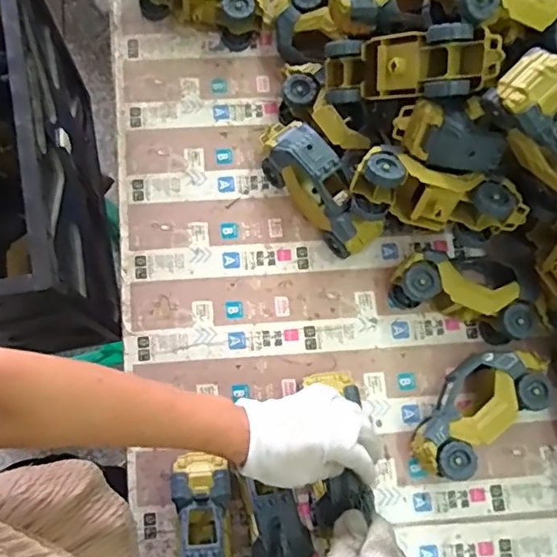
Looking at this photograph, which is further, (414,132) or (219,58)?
(219,58)

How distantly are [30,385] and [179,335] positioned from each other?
262 millimetres

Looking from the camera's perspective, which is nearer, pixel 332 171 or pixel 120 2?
pixel 332 171

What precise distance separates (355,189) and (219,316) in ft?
0.667

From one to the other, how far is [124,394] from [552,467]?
0.489 metres

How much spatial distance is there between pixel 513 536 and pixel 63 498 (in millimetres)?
471

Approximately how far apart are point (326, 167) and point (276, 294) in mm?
151

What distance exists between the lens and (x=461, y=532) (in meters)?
0.590

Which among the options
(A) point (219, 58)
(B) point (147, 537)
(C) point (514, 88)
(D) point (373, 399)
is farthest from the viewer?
(A) point (219, 58)

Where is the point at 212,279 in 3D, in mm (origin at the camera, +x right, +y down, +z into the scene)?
(-76, 1, 625)

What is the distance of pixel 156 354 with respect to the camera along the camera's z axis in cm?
59.7

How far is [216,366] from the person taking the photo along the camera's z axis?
605 millimetres

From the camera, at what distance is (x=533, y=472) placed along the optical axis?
0.614 m

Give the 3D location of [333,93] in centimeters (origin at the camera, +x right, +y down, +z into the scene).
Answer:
(5.7, -19.1, 58.6)

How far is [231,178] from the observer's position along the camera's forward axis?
656 mm

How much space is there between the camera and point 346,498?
50.6 centimetres

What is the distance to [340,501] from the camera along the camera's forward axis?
508 mm

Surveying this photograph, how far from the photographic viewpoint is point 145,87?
0.682 metres

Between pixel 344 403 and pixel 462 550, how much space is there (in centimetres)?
23.9

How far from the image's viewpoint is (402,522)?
22.89 inches

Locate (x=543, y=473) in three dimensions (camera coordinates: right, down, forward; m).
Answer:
(0.293, 0.217, 0.613)

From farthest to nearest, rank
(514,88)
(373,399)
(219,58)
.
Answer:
(219,58), (373,399), (514,88)

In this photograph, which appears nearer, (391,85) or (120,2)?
(391,85)
